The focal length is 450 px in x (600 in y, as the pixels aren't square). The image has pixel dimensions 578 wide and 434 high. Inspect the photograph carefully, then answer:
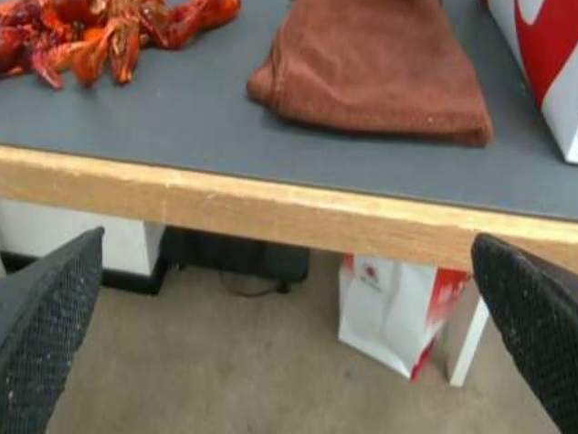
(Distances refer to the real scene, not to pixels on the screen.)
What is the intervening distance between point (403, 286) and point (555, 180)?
0.76 meters

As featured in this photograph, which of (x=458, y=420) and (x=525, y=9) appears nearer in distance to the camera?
(x=525, y=9)

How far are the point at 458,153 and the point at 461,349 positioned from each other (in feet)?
2.93

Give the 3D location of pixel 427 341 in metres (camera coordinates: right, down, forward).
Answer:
(0.321, 0.218, 1.062)

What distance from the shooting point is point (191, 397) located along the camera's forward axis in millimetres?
1019

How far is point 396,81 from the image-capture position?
11.39 inches

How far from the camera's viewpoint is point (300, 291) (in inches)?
48.94

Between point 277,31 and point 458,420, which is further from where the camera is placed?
point 458,420

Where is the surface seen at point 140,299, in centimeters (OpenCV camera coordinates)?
(-41.4, 17.2, 119.6)

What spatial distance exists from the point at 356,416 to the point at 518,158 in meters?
0.83

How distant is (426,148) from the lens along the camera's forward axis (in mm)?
268

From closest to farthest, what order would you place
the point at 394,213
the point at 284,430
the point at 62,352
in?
the point at 62,352 → the point at 394,213 → the point at 284,430

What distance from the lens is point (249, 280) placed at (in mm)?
1258

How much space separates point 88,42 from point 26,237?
1047mm

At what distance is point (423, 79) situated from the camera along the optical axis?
0.29 metres

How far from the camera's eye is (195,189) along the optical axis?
9.27 inches

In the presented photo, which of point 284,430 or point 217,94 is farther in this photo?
point 284,430

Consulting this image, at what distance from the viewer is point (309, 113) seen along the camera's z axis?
26.6 centimetres

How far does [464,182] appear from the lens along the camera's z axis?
248 millimetres

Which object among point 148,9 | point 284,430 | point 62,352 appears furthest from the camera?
point 284,430

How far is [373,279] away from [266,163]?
815mm

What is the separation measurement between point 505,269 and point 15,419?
0.361 feet

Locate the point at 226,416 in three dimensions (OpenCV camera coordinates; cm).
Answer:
(-14.2, 34.1, 99.7)
